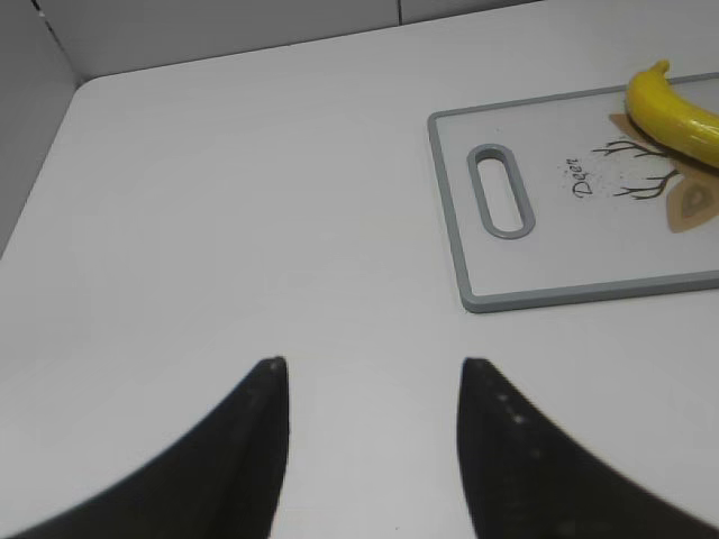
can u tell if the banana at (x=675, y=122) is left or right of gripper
right
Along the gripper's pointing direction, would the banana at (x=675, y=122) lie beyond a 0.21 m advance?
Yes
